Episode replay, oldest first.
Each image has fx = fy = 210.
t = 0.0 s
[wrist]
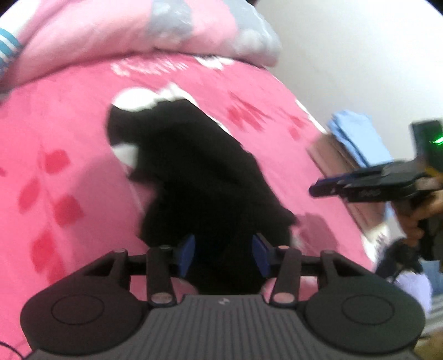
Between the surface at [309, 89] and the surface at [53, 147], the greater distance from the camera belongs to the surface at [309, 89].
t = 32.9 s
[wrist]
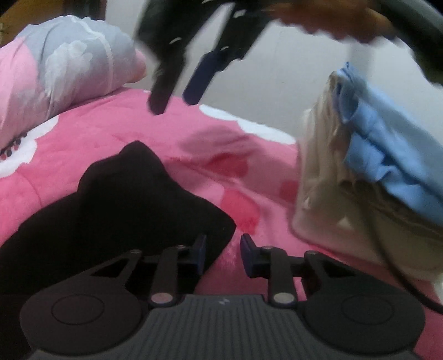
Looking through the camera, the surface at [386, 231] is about 13.1 centimeters away.
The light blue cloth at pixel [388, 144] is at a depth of 9.0 centimeters.
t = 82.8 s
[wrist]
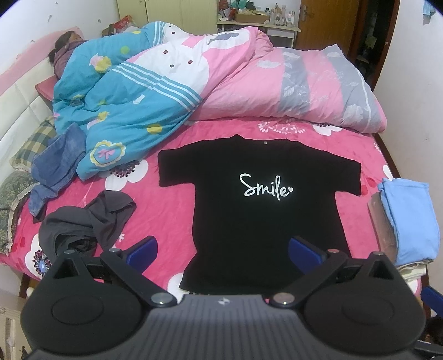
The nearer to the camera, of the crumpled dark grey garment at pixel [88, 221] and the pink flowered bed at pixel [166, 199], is the crumpled dark grey garment.
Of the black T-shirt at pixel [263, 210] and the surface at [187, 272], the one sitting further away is the black T-shirt at pixel [263, 210].
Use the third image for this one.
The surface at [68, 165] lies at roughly 63.9 centimeters from the camera.
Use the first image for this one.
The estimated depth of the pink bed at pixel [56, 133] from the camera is 26.9 centimeters.
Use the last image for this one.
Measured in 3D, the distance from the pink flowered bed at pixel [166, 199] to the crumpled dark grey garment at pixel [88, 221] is 25.8 centimeters.
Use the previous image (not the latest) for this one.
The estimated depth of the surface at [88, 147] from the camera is 22.5 centimeters.
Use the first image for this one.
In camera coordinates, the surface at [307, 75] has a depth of 119.5 centimeters.
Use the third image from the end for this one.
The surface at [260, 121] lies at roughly 52.0 centimeters from the camera.
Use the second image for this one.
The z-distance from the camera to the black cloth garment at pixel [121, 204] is 16.9 centimeters.
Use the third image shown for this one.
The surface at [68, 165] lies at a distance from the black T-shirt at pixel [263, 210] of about 74.1 centimeters.
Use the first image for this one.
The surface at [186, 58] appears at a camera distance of 52.4 centimeters.
